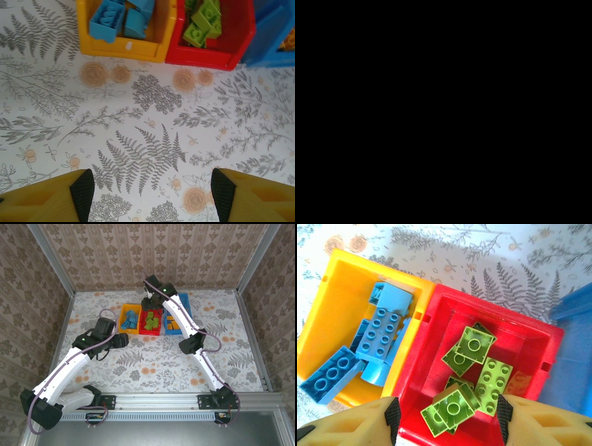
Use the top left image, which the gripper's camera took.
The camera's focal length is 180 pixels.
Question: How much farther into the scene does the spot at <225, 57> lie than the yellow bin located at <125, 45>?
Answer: 4 centimetres

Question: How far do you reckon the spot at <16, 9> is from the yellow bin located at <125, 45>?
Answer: 17 centimetres

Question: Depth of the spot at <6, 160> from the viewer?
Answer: 23 centimetres

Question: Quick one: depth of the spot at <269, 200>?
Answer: 7 centimetres

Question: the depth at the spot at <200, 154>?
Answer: 30 centimetres

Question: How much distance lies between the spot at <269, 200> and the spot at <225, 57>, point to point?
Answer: 26 centimetres

